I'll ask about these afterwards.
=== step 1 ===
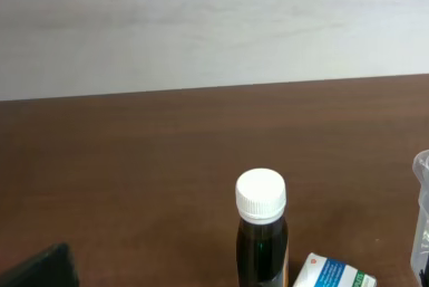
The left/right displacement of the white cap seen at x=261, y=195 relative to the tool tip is 5 mm to the right.
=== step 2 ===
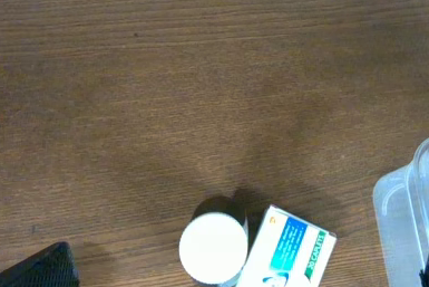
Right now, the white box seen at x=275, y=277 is 148 mm from the gripper tips.
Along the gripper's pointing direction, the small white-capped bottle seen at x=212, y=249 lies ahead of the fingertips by 47 mm.
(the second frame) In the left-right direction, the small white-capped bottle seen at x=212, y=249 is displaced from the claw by 17 mm to the left.
